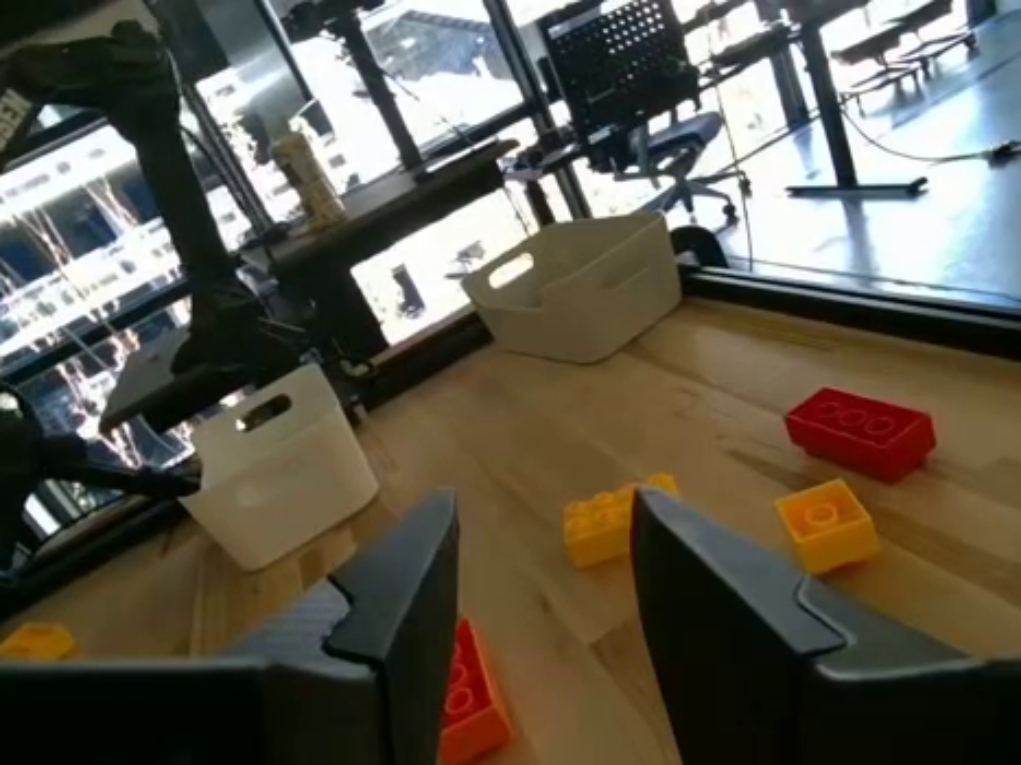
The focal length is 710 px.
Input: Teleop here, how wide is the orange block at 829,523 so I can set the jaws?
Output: 33 mm or so.
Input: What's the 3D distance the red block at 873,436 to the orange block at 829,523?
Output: The distance is about 64 mm.
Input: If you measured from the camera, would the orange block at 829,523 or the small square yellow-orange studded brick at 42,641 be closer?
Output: the orange block
